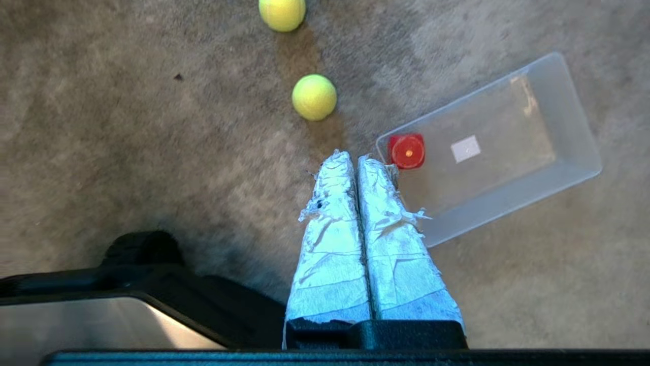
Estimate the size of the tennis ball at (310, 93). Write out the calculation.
Actual size ≈ 6.4 cm
Endpoints: (298, 81), (330, 113)
Apparent size = √((330 - 298)² + (113 - 81)²) = 45 px
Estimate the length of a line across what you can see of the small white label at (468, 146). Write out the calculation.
Actual size ≈ 4.1 cm
Endpoints: (453, 153), (478, 143)
Apparent size = √((478 - 453)² + (153 - 143)²) = 27 px
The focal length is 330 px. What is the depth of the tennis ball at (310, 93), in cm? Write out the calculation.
Distance = focal length · actual size / apparent size = 330 · 6.4 / 45 = 46.9 cm
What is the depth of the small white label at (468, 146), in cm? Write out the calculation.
Distance = focal length · actual size / apparent size = 330 · 4.1 / 27 = 50.1 cm
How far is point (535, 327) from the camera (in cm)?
57.9
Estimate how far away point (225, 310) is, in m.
0.389
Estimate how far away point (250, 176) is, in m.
0.552
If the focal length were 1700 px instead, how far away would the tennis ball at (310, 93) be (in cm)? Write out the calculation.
Distance = focal length · actual size / apparent size = 1700 · 6.4 / 45 = 241.8 cm
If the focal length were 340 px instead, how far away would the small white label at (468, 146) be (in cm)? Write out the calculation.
Distance = focal length · actual size / apparent size = 340 · 4.1 / 27 = 51.6 cm
